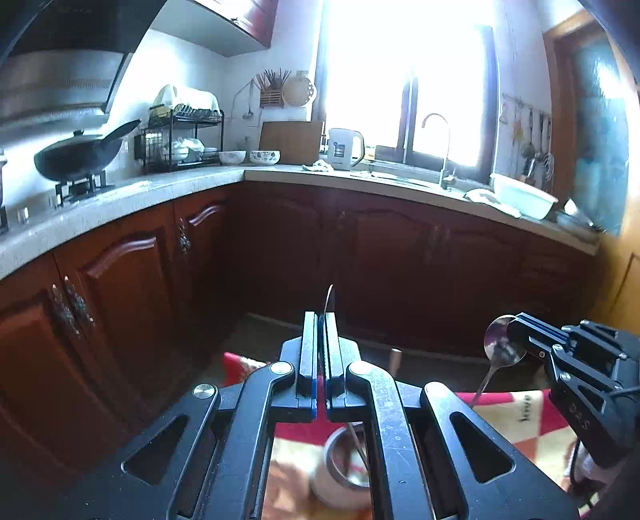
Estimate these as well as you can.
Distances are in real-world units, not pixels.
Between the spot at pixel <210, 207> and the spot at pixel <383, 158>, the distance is 105.0 centimeters.
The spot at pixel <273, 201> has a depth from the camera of 96.9 centimeters.
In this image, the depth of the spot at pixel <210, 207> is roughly 81.2 centimeters.
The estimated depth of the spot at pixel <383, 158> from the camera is 135.9 centimeters.
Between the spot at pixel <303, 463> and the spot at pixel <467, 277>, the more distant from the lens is the spot at pixel <467, 277>.
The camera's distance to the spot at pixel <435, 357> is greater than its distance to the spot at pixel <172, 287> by 39.4 centimeters.
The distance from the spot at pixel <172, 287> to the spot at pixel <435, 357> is 120.3 centimeters.
